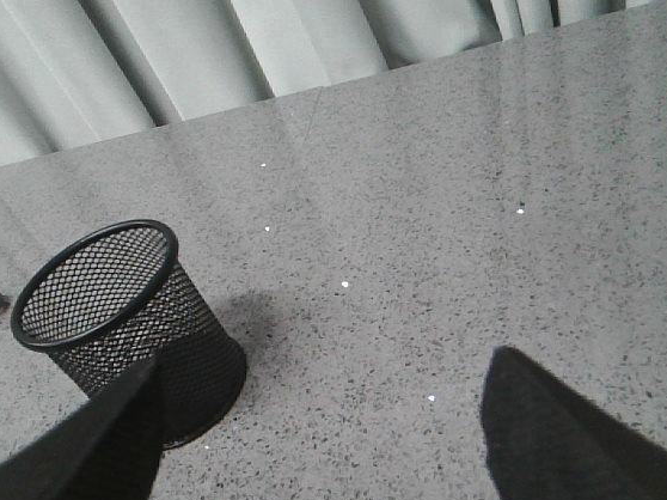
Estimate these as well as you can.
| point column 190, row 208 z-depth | 51.9 cm |
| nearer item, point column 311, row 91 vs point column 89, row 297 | point column 89, row 297 |
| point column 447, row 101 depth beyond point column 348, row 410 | 21.0 cm |
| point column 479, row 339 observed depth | 31.2 cm |
